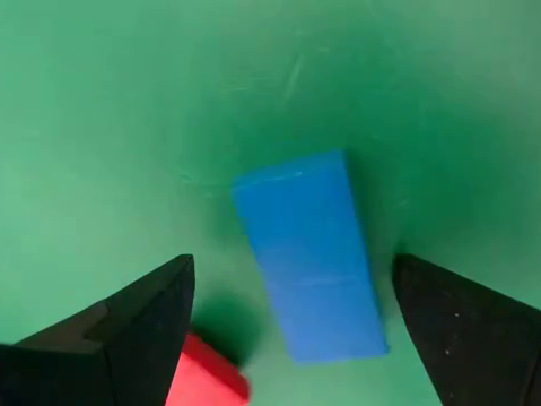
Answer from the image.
### If x increases rightward in the image, is the image x of the blue block at (312, 260) minus the image x of the small red block at (206, 379) positive or negative?
positive

### If a robot asked for the rightmost of the small red block at (206, 379) and the blue block at (312, 260) picked the small red block at (206, 379), did it make a mistake?
yes

### If you read the image row by row starting at the top edge, which of the blue block at (312, 260) or the small red block at (206, 379) comes up first?
the blue block

